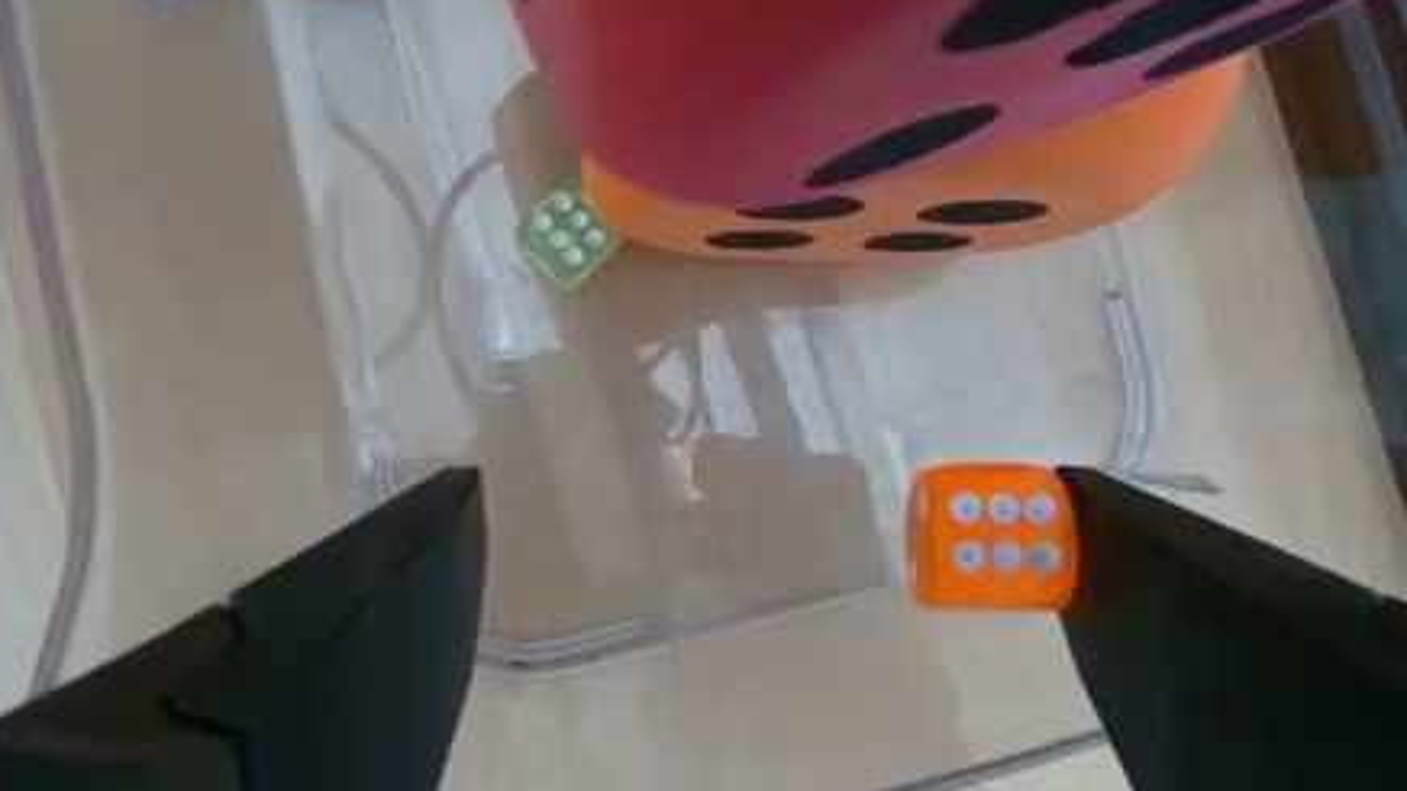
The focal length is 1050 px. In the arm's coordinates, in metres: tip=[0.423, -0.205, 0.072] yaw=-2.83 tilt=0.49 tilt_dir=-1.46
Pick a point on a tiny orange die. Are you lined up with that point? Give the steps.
Tiny orange die: at (989, 508)
Going straight down, the gripper lands at: (693, 492)
Offset right in the image ≈ 0.017 m
Offset up in the image ≈ 0.001 m
Image right, in the arm's axes = (cos(yaw), sin(yaw)) = (cos(-2.83), sin(-2.83)) = (-0.952, -0.307)
Image up, in the arm's axes = (-sin(yaw), cos(yaw)) = (0.307, -0.952)
Move = offset right · image right + offset up · image up = 0.017 · (-0.952, -0.307) + 0.001 · (0.307, -0.952) = (-0.016, -0.006) m
New position = tip + move = (0.423, -0.205) + (-0.016, -0.006) = (0.407, -0.211) m
Distance to move = √((-0.016)² + (-0.006)²) = 0.017 m
Lined up (within 0.02 m)? 0.017 < 0.02, so yes
